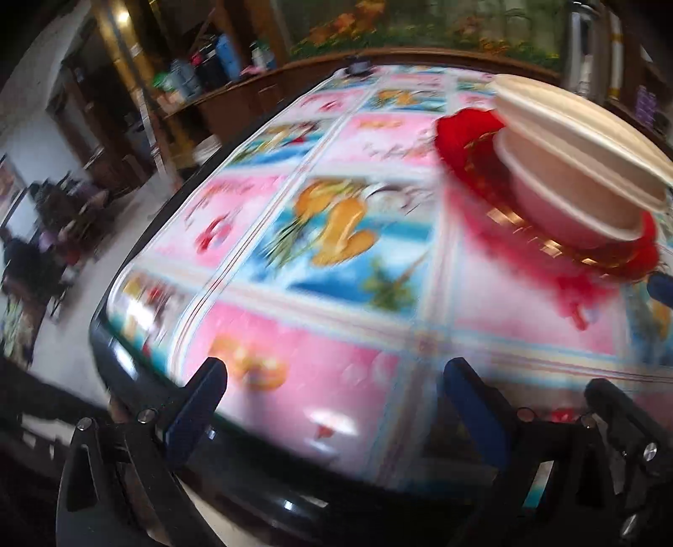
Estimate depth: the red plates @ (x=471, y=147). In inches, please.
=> Roughly 6.5 in.
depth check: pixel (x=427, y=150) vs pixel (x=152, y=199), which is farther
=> My answer is pixel (x=152, y=199).
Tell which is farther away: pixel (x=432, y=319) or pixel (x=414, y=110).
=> Pixel (x=414, y=110) is further.
